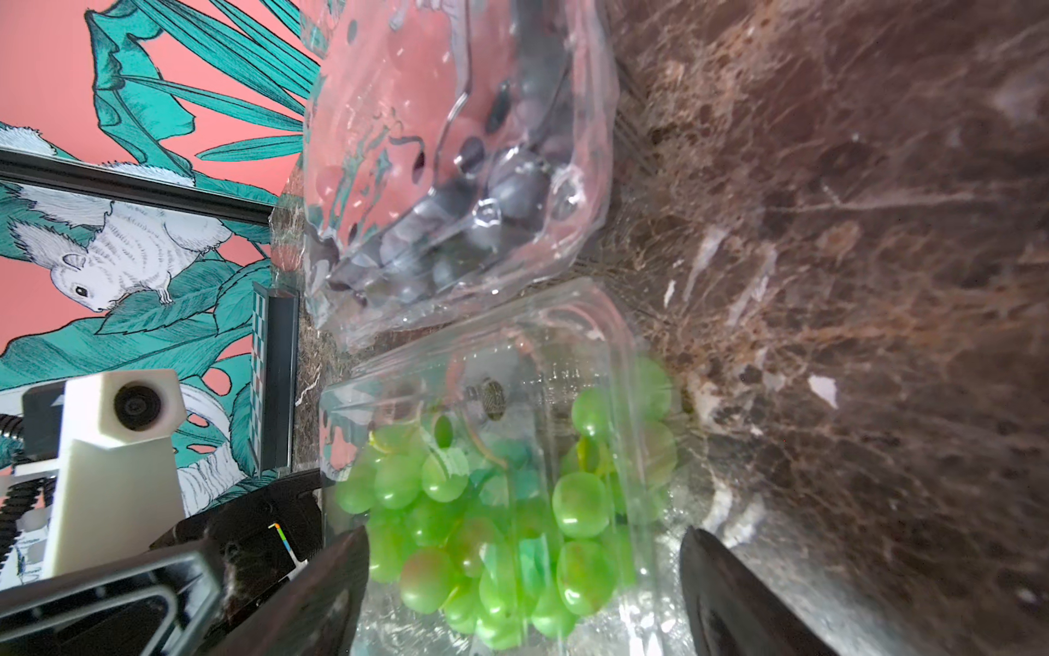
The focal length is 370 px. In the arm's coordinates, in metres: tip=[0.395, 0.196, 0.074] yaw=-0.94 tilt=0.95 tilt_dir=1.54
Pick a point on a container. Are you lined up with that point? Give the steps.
Container: at (457, 181)
Where the gripper would land if it went straight down: (642, 494)
Offset right in the picture ≈ 0.001 m
Offset up in the picture ≈ 0.082 m
Picture right, in the arm's axes = (cos(yaw), sin(yaw)) = (cos(-0.94), sin(-0.94)) = (0.590, -0.808)
Picture up, in the arm's axes = (-sin(yaw), cos(yaw)) = (0.808, 0.590)
Move = offset right × picture right + offset up × picture up = 0.001 × (0.590, -0.808) + 0.082 × (0.808, 0.590) = (0.067, 0.048) m
Goal = tip + move = (0.395, 0.196) + (0.067, 0.048) = (0.462, 0.244) m
Length of the move = √(0.067² + 0.048²) = 0.082 m
Lined up (within 0.02 m)? 0.082 ≥ 0.02, so no
